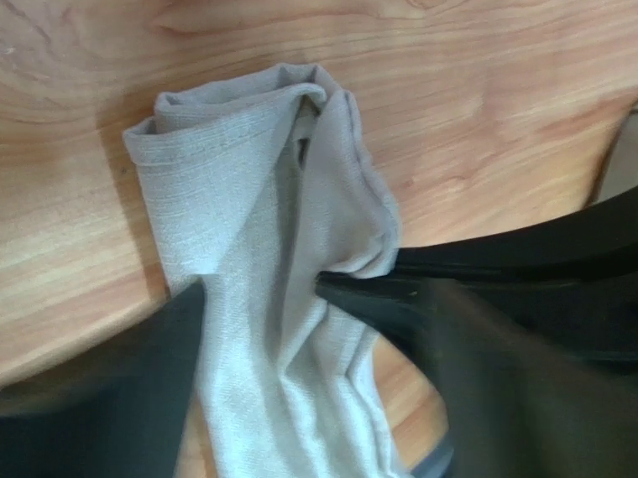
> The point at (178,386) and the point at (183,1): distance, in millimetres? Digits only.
123
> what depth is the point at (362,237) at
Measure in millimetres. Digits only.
198
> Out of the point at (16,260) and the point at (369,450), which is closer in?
point at (16,260)
